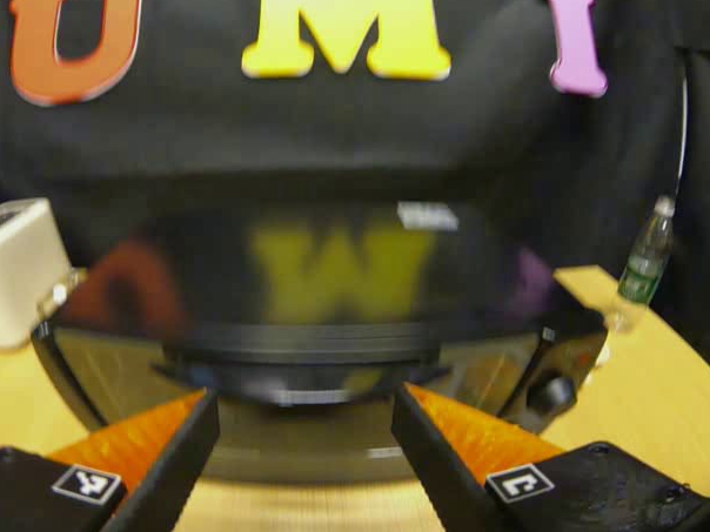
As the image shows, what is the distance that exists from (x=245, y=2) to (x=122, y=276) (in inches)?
18.69

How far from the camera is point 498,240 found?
0.881 feet

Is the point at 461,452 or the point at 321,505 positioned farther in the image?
the point at 321,505

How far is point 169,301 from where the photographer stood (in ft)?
0.584

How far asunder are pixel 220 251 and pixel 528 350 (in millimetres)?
197

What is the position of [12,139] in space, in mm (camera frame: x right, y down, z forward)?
(-568, -229, 392)

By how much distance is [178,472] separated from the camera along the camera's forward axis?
8.8cm

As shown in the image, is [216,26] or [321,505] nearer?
[321,505]

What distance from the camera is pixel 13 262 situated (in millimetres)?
306

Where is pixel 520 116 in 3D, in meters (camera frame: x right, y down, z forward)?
(0.283, -0.271, 0.535)

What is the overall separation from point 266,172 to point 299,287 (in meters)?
0.364

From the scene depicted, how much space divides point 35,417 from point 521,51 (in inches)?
34.38

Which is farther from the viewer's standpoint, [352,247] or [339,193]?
[339,193]

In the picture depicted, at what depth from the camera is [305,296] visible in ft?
0.629

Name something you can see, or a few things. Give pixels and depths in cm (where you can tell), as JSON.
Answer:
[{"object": "white appliance", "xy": [1, 274], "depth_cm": 28.1}, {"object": "plastic bottle", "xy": [648, 256]}, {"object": "black electric oven", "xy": [328, 297], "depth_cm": 19.1}]

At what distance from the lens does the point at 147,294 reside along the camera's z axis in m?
0.181

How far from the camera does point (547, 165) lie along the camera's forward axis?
23.01 inches

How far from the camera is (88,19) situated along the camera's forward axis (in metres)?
0.339
